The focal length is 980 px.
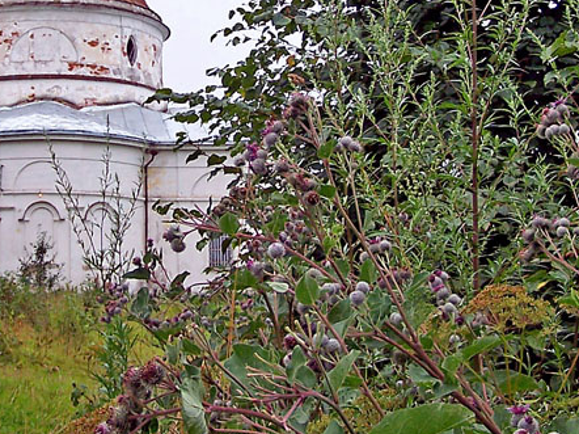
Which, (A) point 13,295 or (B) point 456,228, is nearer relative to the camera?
(B) point 456,228

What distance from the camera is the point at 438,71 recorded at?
3.91m

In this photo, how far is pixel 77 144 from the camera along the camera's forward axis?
22.2 meters

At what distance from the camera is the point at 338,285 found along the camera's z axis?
5.15 feet

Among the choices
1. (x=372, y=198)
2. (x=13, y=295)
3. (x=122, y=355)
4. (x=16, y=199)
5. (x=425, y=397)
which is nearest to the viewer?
(x=425, y=397)

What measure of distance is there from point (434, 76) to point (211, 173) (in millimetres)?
2299

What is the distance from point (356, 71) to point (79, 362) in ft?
22.4

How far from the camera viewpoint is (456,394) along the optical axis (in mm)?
1402

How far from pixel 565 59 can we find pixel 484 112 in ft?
5.51

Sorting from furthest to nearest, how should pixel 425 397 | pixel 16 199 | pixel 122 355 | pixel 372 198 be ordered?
pixel 16 199
pixel 122 355
pixel 372 198
pixel 425 397

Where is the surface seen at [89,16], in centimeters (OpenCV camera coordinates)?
(-524, -524, 2502)

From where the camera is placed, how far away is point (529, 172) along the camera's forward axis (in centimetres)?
282

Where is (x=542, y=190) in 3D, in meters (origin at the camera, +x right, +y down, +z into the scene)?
(0.64, -0.07, 2.54)

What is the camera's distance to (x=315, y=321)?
170 cm

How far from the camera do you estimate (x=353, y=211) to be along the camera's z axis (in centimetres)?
299

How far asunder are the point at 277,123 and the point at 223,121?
147 inches

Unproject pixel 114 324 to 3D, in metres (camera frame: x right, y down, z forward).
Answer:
(-0.67, 0.40, 3.75)

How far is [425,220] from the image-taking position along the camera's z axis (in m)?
2.54

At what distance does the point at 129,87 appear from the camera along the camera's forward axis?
2548 centimetres

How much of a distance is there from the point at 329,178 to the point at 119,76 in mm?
24065

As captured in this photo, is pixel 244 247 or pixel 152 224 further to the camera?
pixel 152 224

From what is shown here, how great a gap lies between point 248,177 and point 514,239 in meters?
0.91
